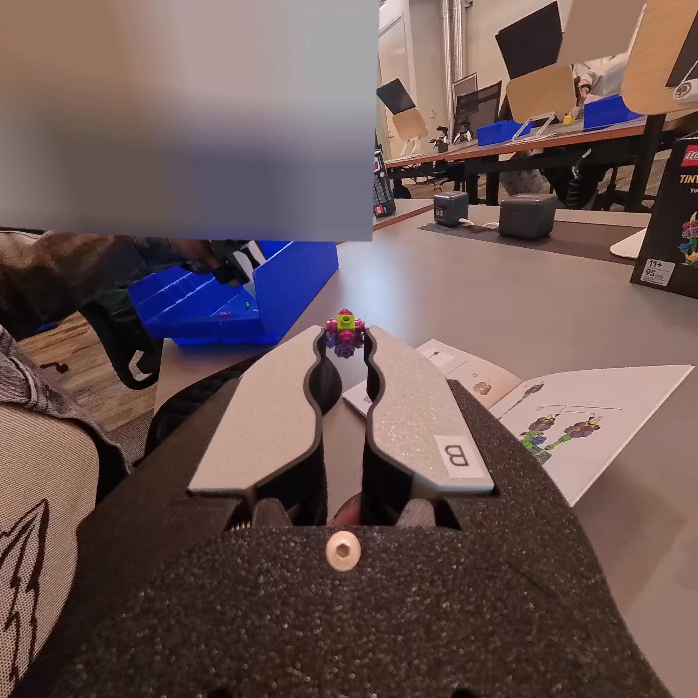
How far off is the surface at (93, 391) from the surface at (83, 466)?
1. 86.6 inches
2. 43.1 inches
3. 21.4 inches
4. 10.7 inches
1
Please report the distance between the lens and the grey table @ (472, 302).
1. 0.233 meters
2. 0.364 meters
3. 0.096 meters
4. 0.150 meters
2
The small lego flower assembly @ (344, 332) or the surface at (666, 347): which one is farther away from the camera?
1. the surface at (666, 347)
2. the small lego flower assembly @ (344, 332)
1
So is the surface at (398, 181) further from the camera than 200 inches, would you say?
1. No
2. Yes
1
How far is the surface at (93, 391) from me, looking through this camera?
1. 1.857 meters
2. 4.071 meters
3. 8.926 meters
1
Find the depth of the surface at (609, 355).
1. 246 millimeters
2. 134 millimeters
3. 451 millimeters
1
